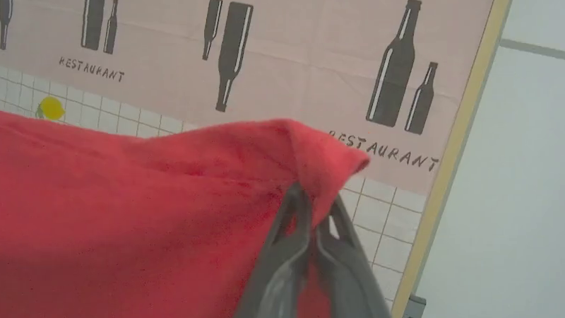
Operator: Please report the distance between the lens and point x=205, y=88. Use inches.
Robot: 24.9 in or so.
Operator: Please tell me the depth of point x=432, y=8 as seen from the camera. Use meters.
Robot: I'd say 0.485 m.
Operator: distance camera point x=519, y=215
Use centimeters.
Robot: It's about 63.6 cm away.
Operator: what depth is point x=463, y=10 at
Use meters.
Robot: The depth is 0.471 m.
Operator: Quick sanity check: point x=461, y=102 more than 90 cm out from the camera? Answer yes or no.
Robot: no
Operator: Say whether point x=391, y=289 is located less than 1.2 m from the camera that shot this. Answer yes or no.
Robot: yes
